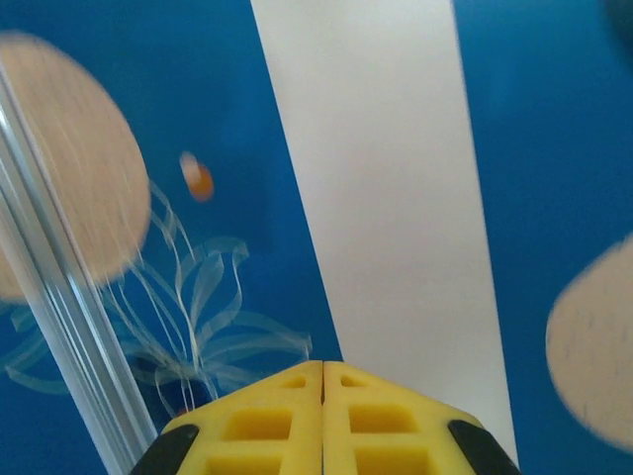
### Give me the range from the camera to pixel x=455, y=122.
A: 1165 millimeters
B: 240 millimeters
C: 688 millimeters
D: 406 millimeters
B: 240 millimeters

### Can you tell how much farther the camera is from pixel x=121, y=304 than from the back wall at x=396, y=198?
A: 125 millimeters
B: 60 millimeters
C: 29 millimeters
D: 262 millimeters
A: 125 millimeters

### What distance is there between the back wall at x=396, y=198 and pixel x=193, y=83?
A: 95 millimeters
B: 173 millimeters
B: 173 millimeters

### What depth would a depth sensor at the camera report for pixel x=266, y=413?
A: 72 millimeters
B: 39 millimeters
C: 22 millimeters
A: 72 millimeters

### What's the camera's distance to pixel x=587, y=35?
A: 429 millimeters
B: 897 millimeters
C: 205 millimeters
C: 205 millimeters

